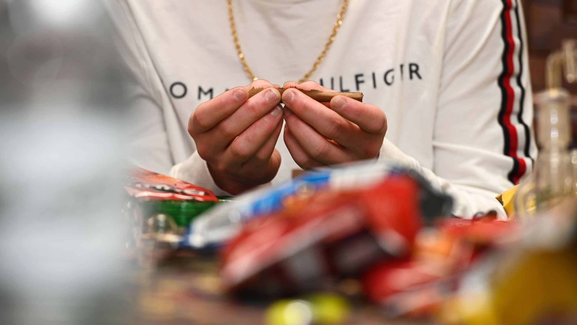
Euclidean distance the spot at (493, 167) to the brown tobacco leaf wrap at (313, 94) - 35.4 cm
the brown tobacco leaf wrap depth from viewpoint - 71.4 cm
the spot at (428, 269) distance from lens - 34.7 cm
camera range to the spot at (300, 9) - 105.5 cm
